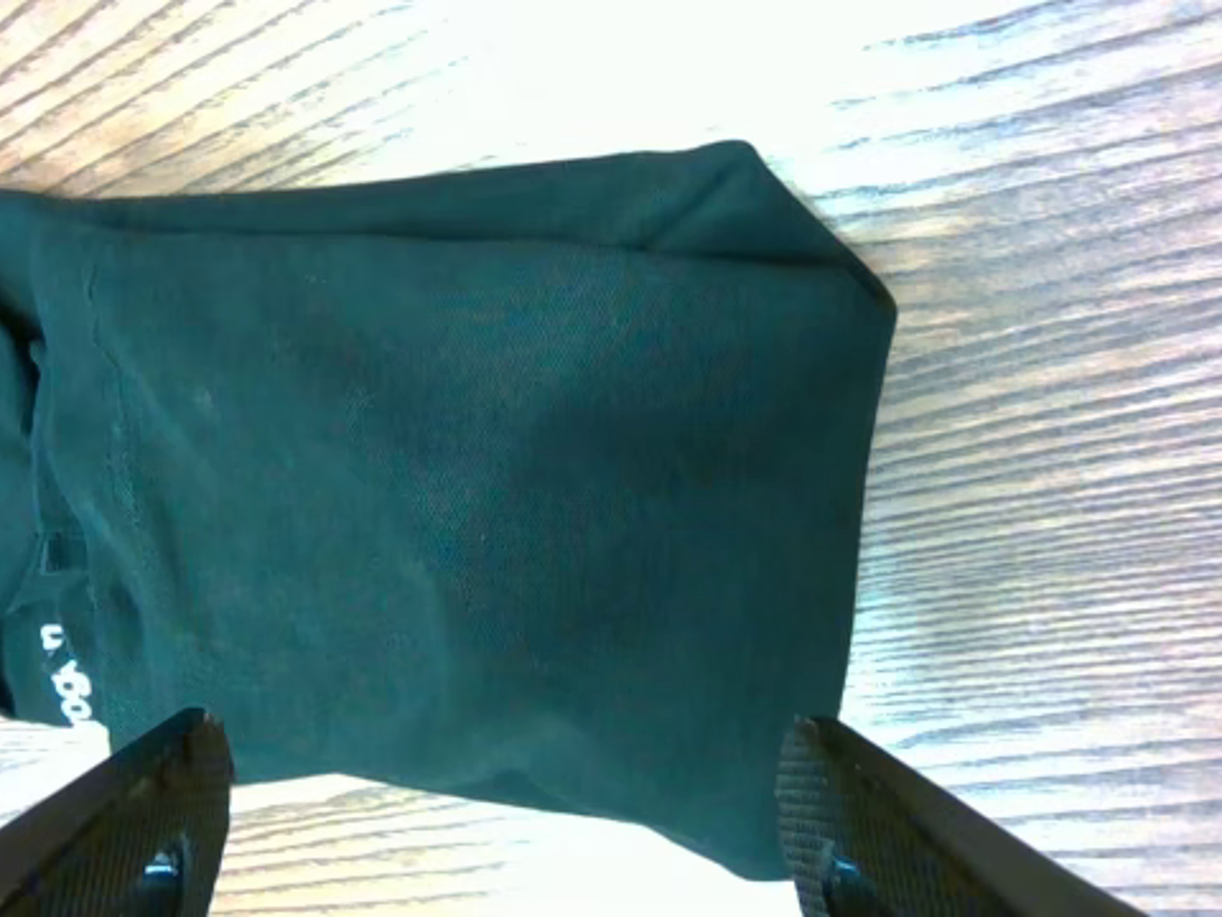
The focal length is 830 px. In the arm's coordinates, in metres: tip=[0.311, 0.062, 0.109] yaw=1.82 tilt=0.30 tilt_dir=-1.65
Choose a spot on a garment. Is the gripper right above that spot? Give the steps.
Garment: at (365, 467)
Going straight down, the gripper lands at: (625, 479)
Offset right in the image ≈ -0.061 m
Offset up in the image ≈ -0.003 m
Image right, in the arm's axes = (cos(yaw), sin(yaw)) = (cos(1.82), sin(1.82)) = (-0.247, 0.969)
Image up, in the arm's axes = (-sin(yaw), cos(yaw)) = (-0.969, -0.247)
Move = offset right × image right + offset up × image up = -0.061 × (-0.247, 0.969) + (-0.003) × (-0.969, -0.247) = (0.018, -0.058) m
New position = tip + move = (0.311, 0.062) + (0.018, -0.058) = (0.329, 0.004) m
Distance to move = √(0.018² + (-0.058)²) = 0.061 m
Lined up (within 0.02 m)? 0.061 ≥ 0.02, so no
